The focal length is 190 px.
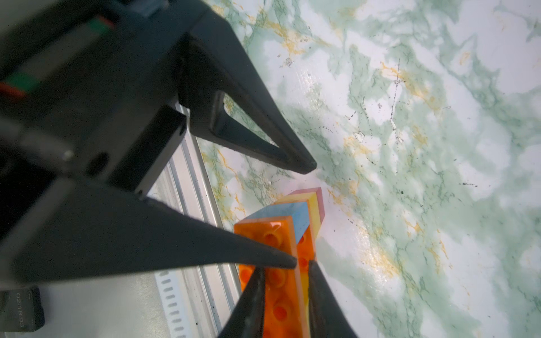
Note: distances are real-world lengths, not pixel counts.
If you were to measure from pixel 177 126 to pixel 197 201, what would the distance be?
18.7cm

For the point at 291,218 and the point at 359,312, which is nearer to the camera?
the point at 291,218

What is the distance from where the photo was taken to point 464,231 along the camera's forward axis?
189 mm

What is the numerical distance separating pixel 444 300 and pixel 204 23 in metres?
0.292

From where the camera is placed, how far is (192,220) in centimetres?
5.3

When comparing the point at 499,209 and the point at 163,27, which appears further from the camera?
the point at 499,209

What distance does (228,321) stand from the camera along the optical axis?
0.203ft

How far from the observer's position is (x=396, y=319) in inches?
8.00

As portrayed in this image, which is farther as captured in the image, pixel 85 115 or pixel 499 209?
pixel 499 209

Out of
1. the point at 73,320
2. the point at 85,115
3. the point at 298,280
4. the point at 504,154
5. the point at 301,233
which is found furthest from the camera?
the point at 73,320

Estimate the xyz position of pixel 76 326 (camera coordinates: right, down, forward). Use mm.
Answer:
(-347, 254, 319)

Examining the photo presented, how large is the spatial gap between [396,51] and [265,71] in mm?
149

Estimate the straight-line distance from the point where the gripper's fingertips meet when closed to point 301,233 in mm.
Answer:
27

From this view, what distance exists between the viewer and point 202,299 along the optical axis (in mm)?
261

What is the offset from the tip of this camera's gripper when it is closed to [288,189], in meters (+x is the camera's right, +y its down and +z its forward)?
(0.005, -0.023, 0.138)

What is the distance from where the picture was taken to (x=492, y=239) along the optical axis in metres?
0.183

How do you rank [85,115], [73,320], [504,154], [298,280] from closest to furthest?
[85,115]
[298,280]
[504,154]
[73,320]

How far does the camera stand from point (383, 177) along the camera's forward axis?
8.14 inches

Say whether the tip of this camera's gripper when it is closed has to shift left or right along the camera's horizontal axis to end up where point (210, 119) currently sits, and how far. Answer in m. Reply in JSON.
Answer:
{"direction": "left", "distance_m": 0.044}

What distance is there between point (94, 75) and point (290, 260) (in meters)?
0.089

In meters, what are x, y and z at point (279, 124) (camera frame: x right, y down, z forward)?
(-0.001, -0.018, 0.090)

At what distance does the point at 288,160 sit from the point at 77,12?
0.092 meters

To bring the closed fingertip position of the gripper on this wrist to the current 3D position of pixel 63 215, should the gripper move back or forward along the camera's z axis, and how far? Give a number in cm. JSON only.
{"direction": "back", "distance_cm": 5.9}

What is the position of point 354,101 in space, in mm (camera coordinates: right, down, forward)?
(83, -67, 214)

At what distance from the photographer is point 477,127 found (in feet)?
0.611

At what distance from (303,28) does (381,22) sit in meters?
0.086

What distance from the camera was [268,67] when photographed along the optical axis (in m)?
0.239
